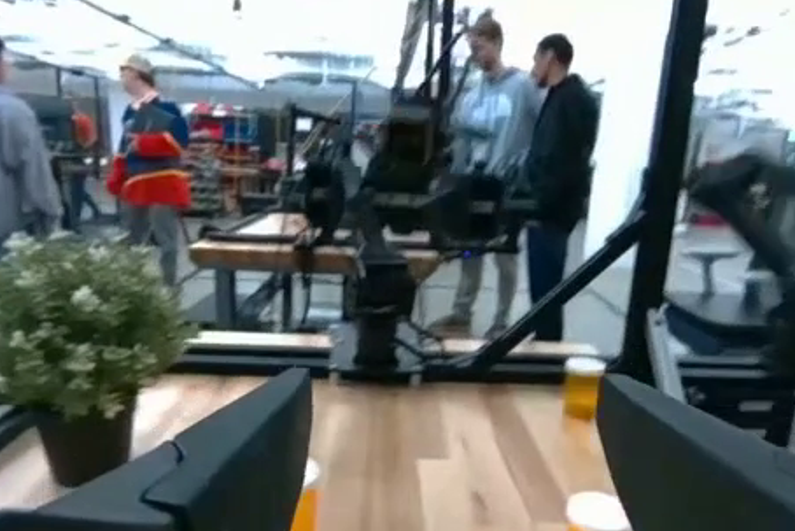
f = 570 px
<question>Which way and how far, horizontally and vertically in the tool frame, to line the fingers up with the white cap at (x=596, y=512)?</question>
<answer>Right: 11.4 cm / down: 20.7 cm</answer>
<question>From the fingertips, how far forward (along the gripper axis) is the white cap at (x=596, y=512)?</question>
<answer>21.5 cm</answer>
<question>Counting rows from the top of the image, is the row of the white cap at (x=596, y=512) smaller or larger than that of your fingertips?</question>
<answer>Larger</answer>
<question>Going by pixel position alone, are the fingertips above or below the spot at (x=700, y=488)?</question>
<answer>Above</answer>
